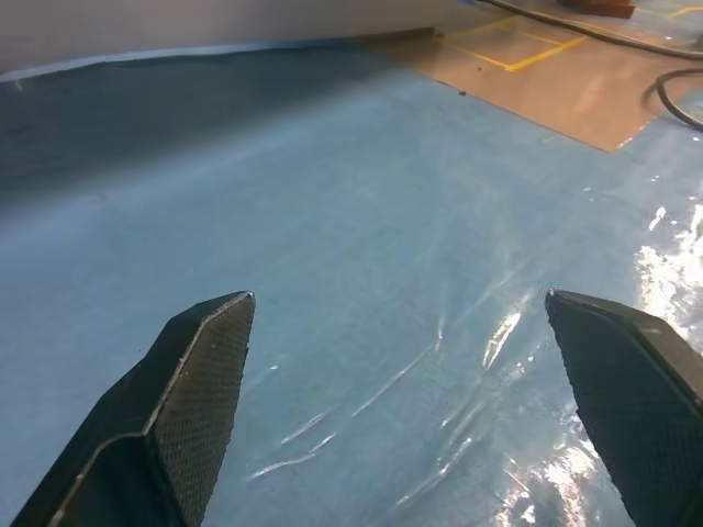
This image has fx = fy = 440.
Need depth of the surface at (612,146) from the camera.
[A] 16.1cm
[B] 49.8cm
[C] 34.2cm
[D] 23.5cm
C

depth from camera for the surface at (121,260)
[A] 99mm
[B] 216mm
B

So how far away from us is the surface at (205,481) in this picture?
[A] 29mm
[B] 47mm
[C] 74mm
C

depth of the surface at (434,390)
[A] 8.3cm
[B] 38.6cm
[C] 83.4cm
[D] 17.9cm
D

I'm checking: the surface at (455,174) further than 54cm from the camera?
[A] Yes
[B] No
B

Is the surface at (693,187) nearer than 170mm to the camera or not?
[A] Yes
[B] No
B

